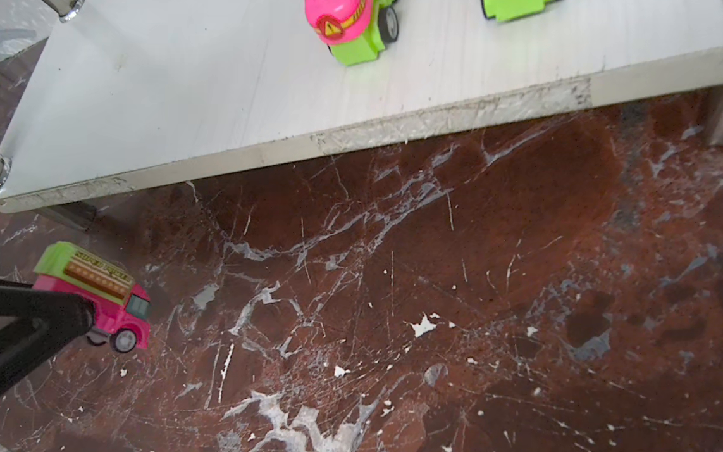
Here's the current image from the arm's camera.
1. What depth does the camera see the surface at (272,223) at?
28.8 centimetres
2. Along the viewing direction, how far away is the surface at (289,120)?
21.5 centimetres
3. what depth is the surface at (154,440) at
26.0 centimetres
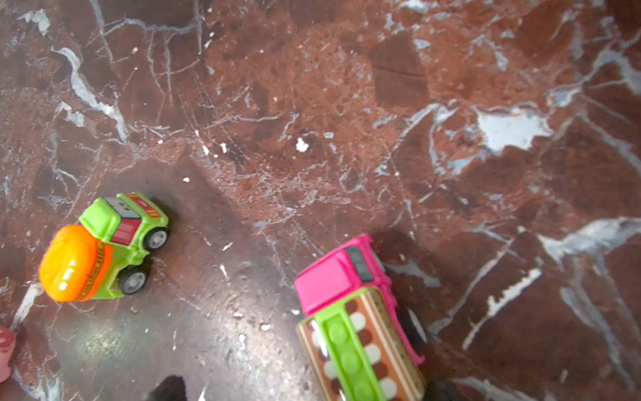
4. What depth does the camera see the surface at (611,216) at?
10.7 centimetres
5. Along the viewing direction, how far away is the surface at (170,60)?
19.2 centimetres
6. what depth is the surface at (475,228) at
11.9 centimetres
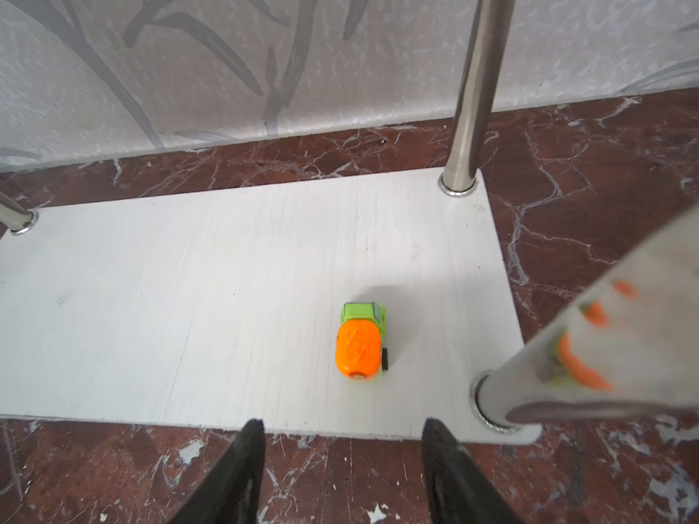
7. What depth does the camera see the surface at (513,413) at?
14.3 centimetres
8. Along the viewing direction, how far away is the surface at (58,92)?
42.4 centimetres
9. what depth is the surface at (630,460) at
20.4 centimetres
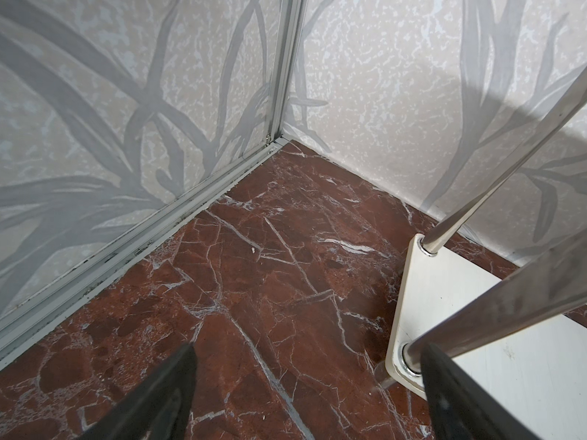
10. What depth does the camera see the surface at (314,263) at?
36.6 centimetres
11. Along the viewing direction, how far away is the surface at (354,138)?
53.6 centimetres
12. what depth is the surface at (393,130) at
48.9 centimetres
